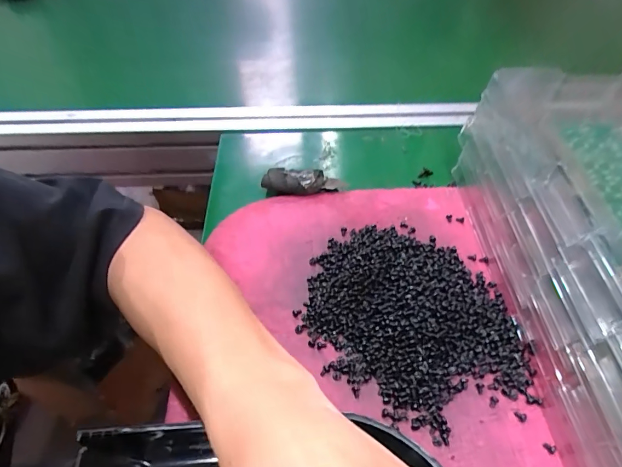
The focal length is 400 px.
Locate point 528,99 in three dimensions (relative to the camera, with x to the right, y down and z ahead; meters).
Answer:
(0.154, -0.095, 0.286)

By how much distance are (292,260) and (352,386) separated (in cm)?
10.0

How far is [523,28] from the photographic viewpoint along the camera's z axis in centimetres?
106.9

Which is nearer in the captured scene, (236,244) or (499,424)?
(499,424)

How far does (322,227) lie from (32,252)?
0.194 meters

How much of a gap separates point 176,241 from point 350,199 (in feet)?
0.489

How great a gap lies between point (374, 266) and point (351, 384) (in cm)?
8.2

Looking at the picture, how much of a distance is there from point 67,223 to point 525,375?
30.6 centimetres

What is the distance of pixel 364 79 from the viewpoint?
0.905 metres

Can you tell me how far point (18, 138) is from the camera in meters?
0.456

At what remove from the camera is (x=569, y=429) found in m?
0.236

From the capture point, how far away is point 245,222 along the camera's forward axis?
1.074ft

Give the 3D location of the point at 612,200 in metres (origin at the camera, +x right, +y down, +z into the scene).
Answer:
(0.192, -0.021, 0.257)

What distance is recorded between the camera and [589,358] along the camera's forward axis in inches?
8.47

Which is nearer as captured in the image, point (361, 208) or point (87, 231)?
point (87, 231)

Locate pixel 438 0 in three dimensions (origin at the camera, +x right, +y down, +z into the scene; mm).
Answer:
(256, -467, 812)

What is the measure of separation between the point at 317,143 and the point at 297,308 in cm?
18.6

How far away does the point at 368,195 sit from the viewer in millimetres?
344

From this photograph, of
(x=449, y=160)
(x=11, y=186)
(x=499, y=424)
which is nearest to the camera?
(x=499, y=424)

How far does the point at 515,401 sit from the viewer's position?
0.244 meters

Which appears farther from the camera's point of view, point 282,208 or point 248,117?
point 248,117

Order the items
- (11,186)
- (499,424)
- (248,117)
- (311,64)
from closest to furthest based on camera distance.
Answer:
(499,424), (11,186), (248,117), (311,64)

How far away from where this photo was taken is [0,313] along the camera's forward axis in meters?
0.241
